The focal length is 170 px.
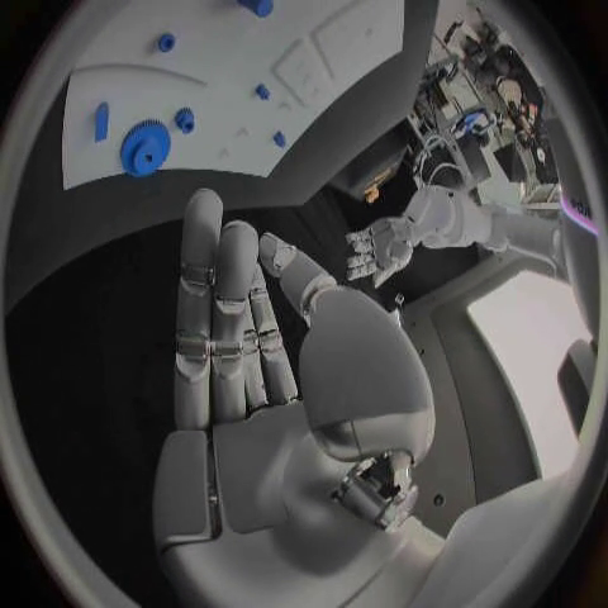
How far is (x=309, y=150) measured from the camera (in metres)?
0.381

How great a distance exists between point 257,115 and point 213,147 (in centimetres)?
7.7

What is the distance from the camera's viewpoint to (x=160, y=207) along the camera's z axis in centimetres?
21.5

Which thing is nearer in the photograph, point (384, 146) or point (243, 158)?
point (243, 158)

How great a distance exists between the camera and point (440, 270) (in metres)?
2.303

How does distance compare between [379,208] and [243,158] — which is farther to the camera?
[379,208]

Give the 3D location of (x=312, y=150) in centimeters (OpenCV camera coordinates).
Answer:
(3.6, -33.1, 38.8)

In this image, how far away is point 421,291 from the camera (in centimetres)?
260.9

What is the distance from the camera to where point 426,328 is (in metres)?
2.114

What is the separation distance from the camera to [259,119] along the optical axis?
7.99 inches

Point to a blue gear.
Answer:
(146, 152)

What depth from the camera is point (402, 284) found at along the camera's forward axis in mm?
2730

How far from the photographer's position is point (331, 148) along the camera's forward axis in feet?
1.436

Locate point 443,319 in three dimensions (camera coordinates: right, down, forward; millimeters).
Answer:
(2072, 180, 1918)

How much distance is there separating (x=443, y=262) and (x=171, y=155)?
3.341m

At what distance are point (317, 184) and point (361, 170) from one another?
76.5cm

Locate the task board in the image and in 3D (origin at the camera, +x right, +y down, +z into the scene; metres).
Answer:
[228, 133], at (-0.103, -0.201, 0.192)

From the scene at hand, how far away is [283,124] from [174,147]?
18.9 cm

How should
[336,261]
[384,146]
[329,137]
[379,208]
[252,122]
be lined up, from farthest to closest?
[379,208] > [336,261] > [384,146] > [329,137] > [252,122]
